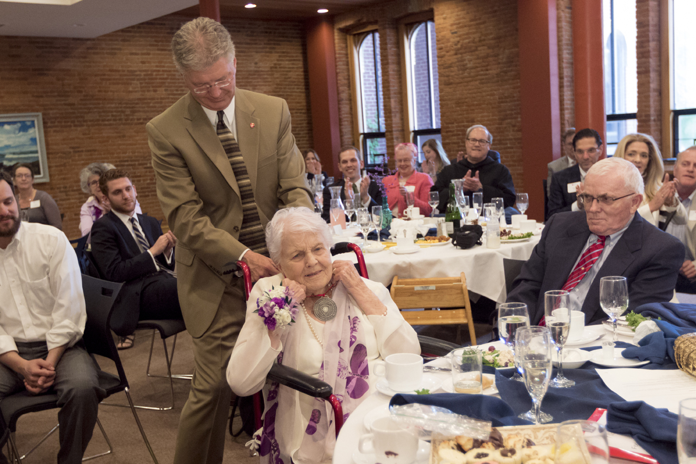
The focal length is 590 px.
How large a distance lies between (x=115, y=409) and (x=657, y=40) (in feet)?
28.8

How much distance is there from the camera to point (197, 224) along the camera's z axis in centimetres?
227

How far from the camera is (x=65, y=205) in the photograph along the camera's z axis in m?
10.7

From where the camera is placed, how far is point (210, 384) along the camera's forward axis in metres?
2.36

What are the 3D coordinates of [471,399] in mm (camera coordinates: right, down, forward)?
(275, 371, 1299)

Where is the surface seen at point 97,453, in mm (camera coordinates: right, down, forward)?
(-1416, 1254, 3312)

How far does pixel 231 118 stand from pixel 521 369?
1.62 meters

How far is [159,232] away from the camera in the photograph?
4508 mm

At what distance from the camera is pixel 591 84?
25.1 feet

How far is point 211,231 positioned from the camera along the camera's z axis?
2.27 metres

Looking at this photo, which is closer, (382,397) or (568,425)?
(568,425)

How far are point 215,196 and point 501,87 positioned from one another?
8.65 metres

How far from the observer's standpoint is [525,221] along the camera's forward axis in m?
4.33

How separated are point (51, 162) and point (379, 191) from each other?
24.4 ft

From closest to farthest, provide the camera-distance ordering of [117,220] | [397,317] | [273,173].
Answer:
[397,317] → [273,173] → [117,220]

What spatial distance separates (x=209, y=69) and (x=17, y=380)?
173 centimetres

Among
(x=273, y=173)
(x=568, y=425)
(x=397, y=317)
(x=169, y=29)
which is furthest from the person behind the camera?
(x=169, y=29)

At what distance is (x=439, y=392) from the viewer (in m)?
1.49

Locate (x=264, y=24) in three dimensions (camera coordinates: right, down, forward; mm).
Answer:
(-1816, -4495, 12680)

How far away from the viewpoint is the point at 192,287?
2410mm

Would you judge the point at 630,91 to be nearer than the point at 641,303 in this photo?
No

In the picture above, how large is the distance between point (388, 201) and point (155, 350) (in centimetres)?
257

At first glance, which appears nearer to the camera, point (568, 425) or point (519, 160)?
point (568, 425)
